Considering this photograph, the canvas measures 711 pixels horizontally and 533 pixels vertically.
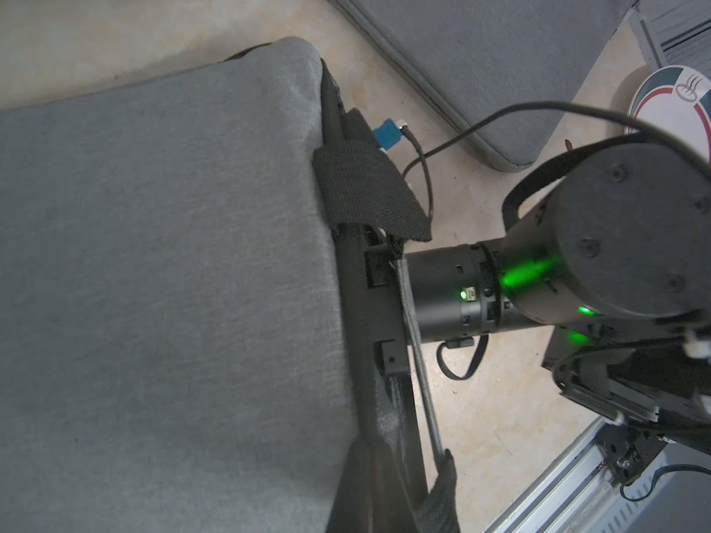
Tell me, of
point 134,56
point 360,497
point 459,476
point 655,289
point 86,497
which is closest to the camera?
point 360,497

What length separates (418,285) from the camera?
165mm

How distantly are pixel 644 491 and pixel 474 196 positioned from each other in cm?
40.6

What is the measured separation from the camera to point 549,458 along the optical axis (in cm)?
33.0

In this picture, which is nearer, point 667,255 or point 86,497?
point 667,255

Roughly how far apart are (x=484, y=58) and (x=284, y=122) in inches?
9.95

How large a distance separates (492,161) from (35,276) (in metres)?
0.352

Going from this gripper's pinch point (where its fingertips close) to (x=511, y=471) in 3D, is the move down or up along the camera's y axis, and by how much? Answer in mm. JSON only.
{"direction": "down", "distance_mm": 155}

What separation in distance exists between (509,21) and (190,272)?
360 mm

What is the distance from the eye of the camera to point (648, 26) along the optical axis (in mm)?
386

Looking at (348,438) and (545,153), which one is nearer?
(348,438)

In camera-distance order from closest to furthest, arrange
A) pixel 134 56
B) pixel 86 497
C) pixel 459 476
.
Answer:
pixel 86 497
pixel 134 56
pixel 459 476

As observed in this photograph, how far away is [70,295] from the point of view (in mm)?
131

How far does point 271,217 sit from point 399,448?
0.321 ft

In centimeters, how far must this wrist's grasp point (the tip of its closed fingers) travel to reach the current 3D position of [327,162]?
9.7

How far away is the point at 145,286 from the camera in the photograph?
123 mm

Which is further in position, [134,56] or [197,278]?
[134,56]

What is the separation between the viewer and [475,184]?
0.315 meters

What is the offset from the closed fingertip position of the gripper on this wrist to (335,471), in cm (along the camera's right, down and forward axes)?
(-0.8, 1.6, 1.2)

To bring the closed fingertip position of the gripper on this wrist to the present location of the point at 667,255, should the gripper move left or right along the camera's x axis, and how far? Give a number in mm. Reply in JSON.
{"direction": "right", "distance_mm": 99}

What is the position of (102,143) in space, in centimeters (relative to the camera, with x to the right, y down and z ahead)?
(-13.6, -6.2, 16.3)

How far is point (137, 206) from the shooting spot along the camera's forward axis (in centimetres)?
13.7

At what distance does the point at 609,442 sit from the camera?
34.3cm

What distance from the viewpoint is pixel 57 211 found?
0.489 ft

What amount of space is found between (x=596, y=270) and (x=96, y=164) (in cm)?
22.6

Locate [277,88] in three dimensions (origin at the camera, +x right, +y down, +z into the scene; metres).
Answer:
(-0.036, -0.077, 0.141)

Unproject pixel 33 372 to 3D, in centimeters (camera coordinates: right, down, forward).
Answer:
(-13.7, 4.2, 12.6)
